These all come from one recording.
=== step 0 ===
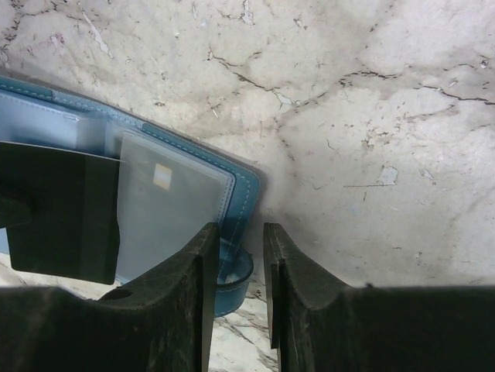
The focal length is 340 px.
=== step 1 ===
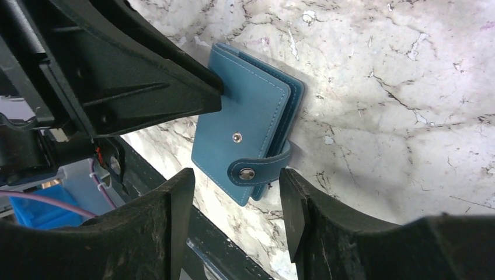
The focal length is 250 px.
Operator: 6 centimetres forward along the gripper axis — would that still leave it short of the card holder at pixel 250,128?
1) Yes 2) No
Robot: 2
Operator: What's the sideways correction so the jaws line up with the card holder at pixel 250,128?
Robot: right by 0.8 centimetres
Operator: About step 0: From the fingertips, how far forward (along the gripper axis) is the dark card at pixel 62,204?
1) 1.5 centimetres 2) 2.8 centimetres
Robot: 1
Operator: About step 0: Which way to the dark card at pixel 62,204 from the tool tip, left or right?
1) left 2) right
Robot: 1
